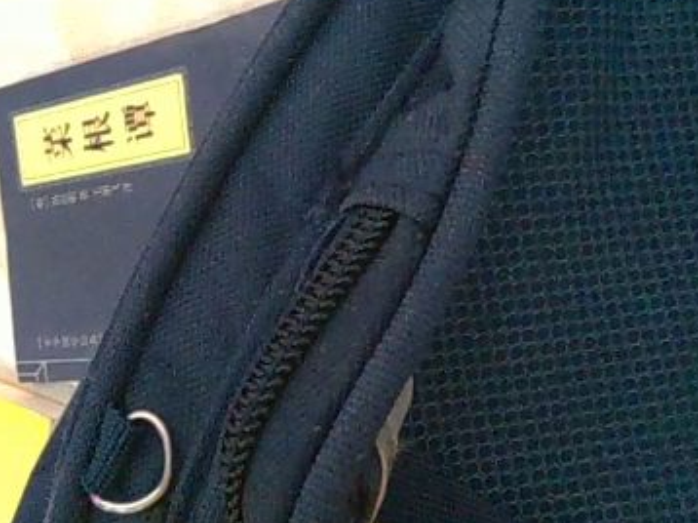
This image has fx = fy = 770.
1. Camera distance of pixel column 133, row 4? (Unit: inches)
That's 12.6in.
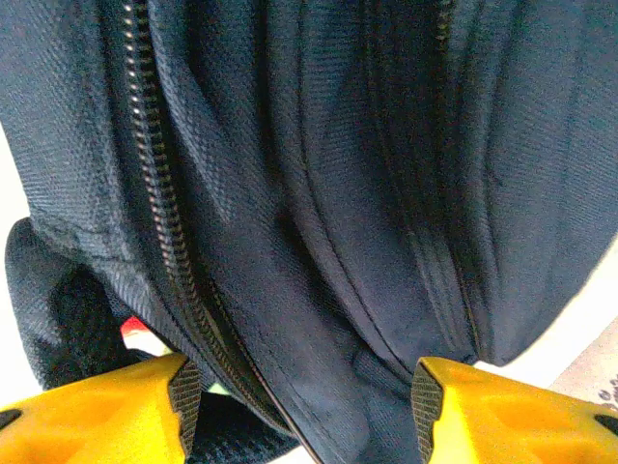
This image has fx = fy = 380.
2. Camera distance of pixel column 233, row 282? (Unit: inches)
That's 3.4in.
